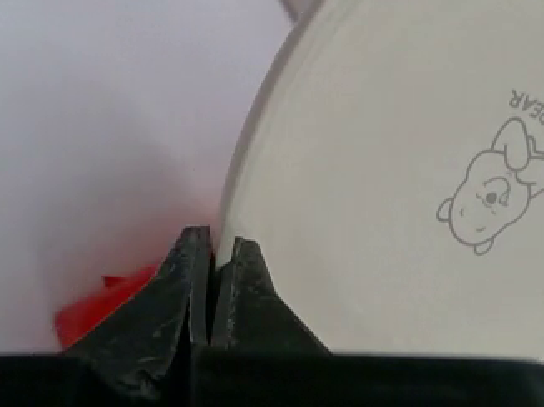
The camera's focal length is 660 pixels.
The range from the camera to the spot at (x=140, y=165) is 19.3 inches.
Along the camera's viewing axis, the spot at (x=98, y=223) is 18.2 inches out.
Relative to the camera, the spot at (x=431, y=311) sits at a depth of 8.0 inches.
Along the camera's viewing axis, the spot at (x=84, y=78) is 18.0 inches out.
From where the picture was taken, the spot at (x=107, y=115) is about 18.5 inches away.
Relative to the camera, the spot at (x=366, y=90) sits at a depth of 6.2 inches.
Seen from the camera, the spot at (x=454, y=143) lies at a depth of 7.1 inches.
